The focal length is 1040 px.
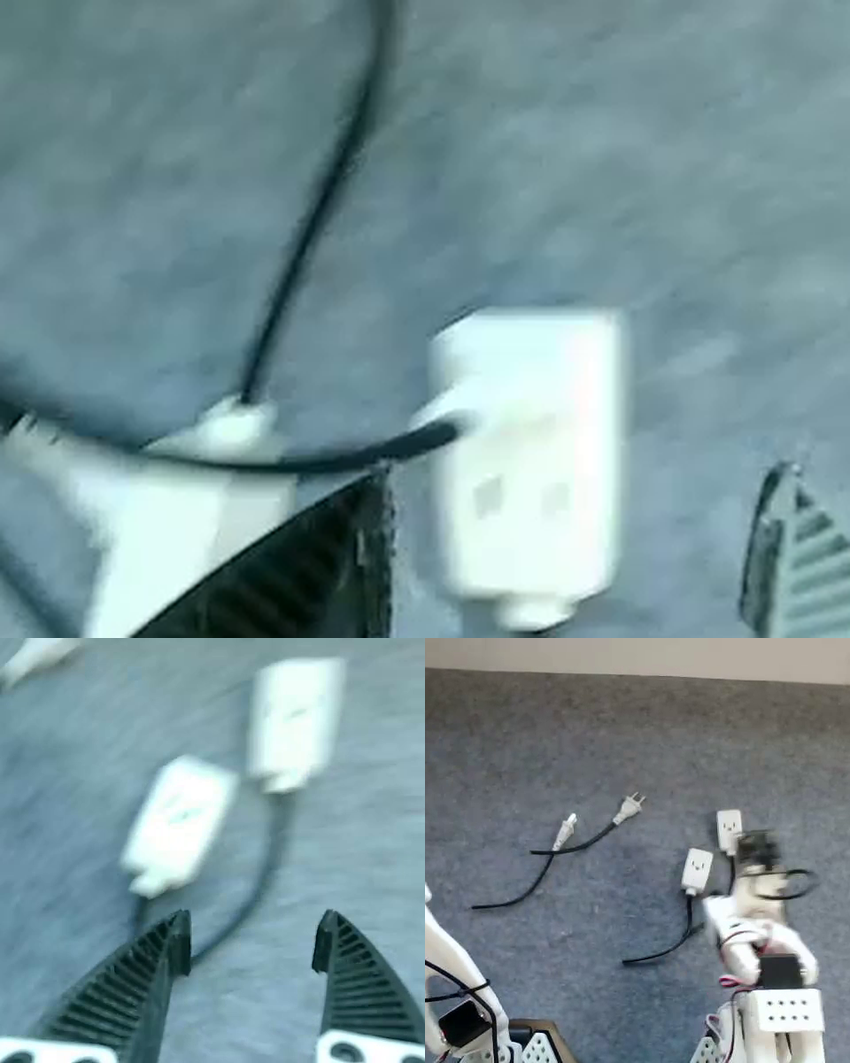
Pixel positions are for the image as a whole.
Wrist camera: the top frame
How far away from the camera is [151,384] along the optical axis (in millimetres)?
240

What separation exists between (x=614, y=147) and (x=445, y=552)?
9.1 cm

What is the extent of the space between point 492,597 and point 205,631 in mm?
125

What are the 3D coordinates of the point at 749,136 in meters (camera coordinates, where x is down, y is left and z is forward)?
(-0.035, -0.061, 0.200)

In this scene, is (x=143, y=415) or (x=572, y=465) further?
(x=143, y=415)

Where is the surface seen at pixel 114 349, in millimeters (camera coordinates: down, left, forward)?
(7, 72, 243)

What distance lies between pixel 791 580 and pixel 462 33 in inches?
5.63

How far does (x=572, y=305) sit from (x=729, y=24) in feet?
0.197

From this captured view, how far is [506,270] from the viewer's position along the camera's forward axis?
8.46 inches

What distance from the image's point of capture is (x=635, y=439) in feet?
0.679

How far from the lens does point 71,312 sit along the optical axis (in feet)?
0.809

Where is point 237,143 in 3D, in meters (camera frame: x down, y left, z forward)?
(-0.039, 0.041, 0.233)

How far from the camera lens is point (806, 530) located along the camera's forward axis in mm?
113

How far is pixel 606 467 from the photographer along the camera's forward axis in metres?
0.195

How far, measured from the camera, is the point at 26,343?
9.83 inches

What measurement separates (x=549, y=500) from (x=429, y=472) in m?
0.034

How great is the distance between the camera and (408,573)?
22.3cm

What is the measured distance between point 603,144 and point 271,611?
0.132m

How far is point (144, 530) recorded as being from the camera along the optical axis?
200 millimetres
